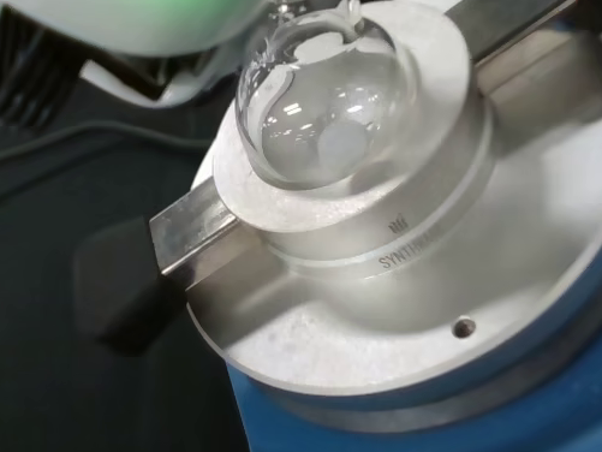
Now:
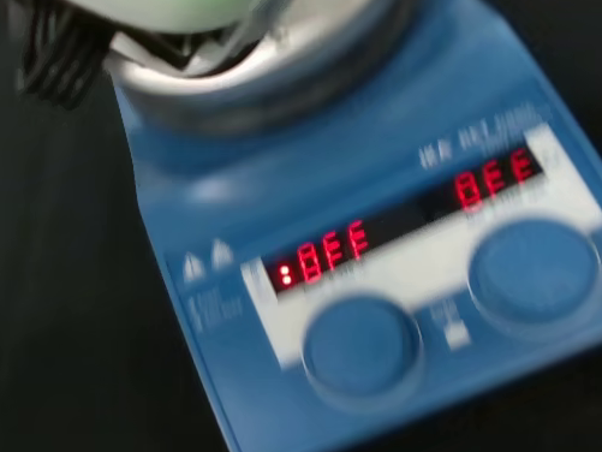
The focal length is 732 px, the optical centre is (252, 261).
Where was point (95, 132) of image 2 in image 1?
[194, 379]
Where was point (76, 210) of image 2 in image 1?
out of view
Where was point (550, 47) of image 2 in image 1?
out of view
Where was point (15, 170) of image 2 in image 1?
[104, 431]
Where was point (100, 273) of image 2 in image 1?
out of view
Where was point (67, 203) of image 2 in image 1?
out of view
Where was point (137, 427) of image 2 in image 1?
out of view
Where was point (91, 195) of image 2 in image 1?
out of view
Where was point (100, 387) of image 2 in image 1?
out of view
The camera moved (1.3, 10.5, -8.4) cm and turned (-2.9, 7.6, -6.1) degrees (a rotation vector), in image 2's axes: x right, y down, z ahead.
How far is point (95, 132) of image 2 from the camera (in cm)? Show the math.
Same point in image 1: (194, 379)
Lens distortion: small
Corrected for the turn = (194, 379) rotated by (2.9, -7.6, 6.1) degrees = (85, 331)
Shift in y = 331 - 132 = 199 px
Pixels from centre = 331 - 261 = 70 px
Depth = (focal length * move down - pixels from centre * move ahead) / shift = (732 * 10.5 - 70 * (-8.4)) / 199 = (7686 - (-588)) / 199 = 8274 / 199 = 41.6 cm
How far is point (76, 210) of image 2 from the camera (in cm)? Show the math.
Same point in image 1: out of view, so can't triangulate
Estimated depth: about 38.7 cm
